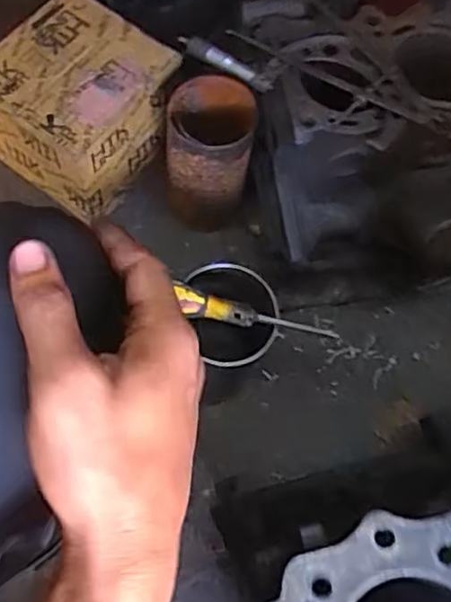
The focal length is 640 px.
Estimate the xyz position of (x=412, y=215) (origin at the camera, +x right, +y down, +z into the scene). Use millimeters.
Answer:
(197, -92, 692)

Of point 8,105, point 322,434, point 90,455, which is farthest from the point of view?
point 322,434

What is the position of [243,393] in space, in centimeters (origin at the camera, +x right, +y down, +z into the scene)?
(1.9, 10.5, 75.6)

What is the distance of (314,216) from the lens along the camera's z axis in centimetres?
69.9

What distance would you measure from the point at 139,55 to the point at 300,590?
22.23 inches

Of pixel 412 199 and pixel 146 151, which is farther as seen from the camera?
pixel 146 151

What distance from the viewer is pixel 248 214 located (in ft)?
2.647

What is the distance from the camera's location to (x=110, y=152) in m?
0.713

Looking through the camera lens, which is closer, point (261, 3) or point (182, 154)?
point (261, 3)

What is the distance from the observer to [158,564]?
0.789 ft

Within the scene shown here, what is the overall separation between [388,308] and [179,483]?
60.1 cm

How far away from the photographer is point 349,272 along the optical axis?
0.774m

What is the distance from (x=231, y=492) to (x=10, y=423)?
0.438 meters

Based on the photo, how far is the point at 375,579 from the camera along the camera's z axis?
0.409m

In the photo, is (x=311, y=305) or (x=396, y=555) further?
(x=311, y=305)

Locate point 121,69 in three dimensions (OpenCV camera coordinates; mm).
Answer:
(-118, -263, 700)

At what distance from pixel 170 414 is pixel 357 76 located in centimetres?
44.7

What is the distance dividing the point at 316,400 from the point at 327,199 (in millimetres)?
237

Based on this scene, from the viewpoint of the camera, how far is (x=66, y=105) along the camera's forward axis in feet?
2.246

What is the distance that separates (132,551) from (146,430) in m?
0.041

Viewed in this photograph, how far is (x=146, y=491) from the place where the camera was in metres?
0.238

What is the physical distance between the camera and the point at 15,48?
703mm

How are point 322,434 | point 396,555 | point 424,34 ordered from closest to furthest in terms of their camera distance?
point 396,555, point 424,34, point 322,434
